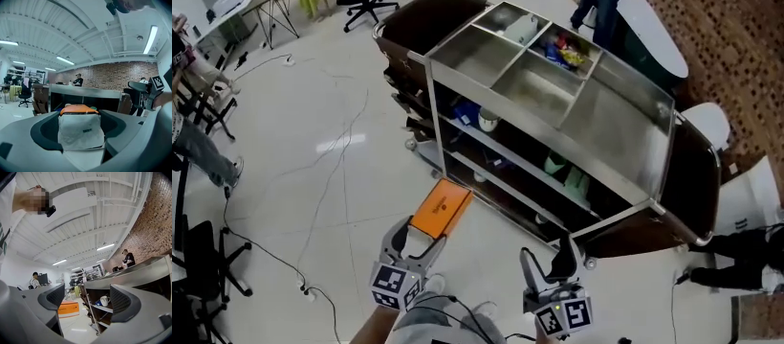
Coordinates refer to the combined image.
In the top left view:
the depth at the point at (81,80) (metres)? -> Around 2.380 m.
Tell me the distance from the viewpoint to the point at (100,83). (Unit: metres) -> Around 2.747 m.
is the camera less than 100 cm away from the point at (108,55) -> No.
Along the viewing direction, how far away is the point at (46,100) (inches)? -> Around 17.3 in.
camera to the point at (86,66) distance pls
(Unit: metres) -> Around 3.367 m.
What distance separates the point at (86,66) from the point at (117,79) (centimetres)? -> Around 207.3 cm.
